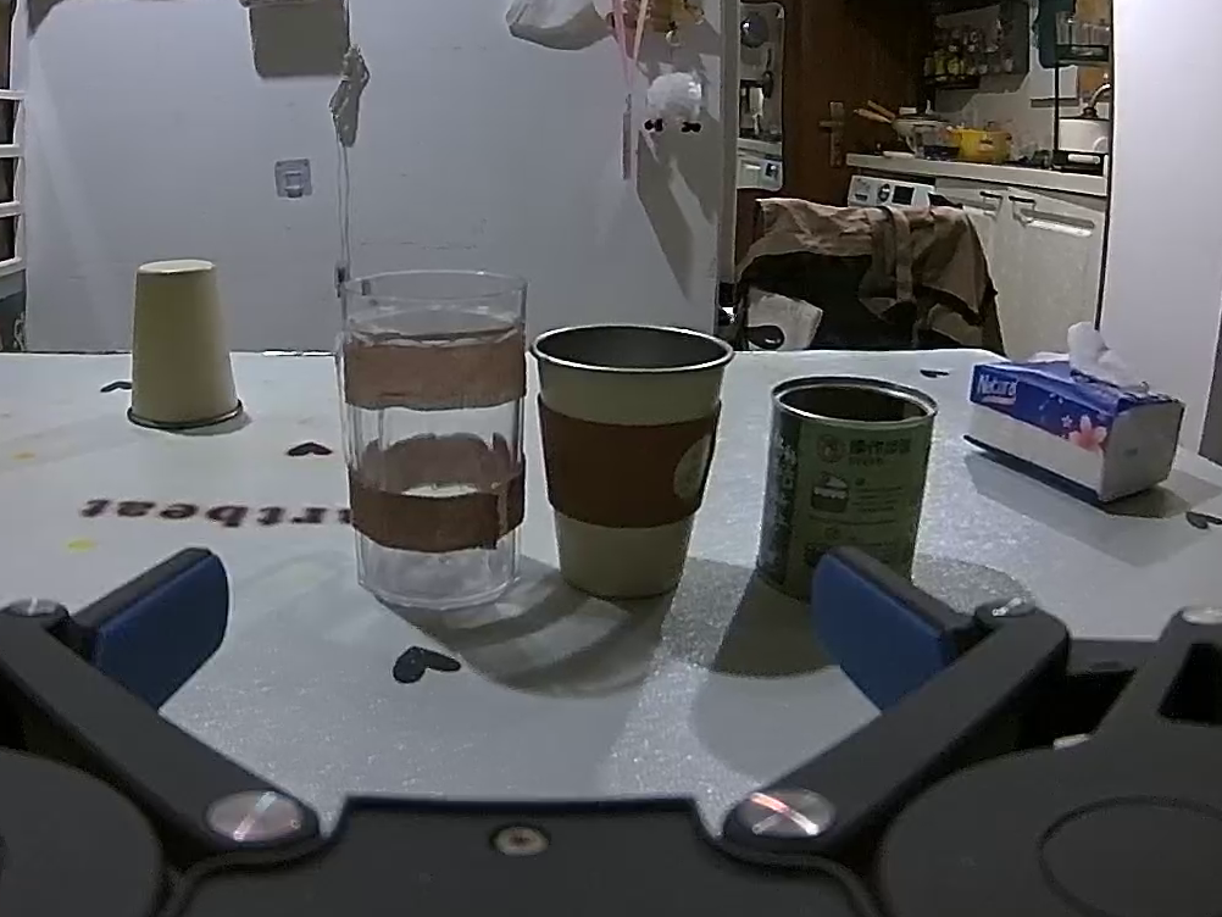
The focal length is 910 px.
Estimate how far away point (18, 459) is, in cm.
49.5
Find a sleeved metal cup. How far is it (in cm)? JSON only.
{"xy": [632, 461], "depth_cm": 34.4}
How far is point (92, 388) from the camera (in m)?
0.647
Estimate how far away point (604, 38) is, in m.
1.294
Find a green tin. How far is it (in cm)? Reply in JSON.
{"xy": [851, 485], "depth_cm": 34.0}
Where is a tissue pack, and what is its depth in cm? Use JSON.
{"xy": [1077, 418], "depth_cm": 43.7}
